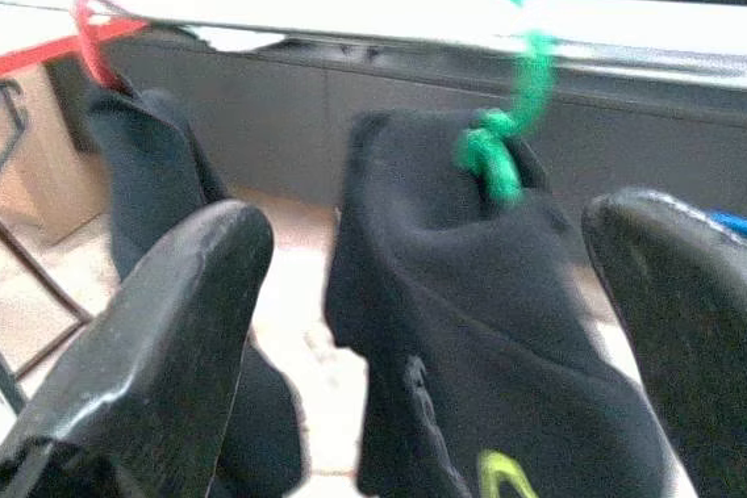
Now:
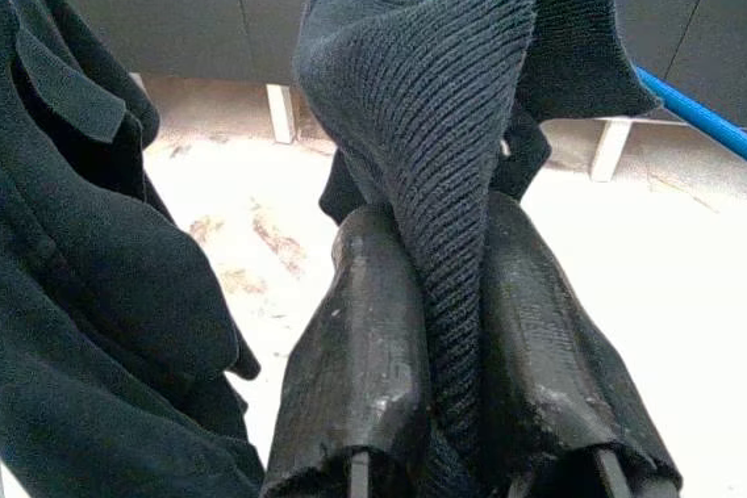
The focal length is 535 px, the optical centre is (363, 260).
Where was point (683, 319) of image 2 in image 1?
out of view
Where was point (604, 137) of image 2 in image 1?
hidden
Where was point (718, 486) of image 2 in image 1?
out of view
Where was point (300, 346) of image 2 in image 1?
on the gripper
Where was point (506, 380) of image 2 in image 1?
on the gripper
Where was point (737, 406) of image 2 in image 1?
out of view
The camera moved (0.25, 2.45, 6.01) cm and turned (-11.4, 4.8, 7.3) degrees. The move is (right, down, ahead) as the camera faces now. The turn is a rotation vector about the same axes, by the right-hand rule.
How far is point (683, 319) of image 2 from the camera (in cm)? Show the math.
In image 1: out of view, so can't triangulate
Depth: about 92.8 cm
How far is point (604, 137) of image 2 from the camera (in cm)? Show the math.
In image 1: hidden, so can't triangulate
Depth: about 105.0 cm
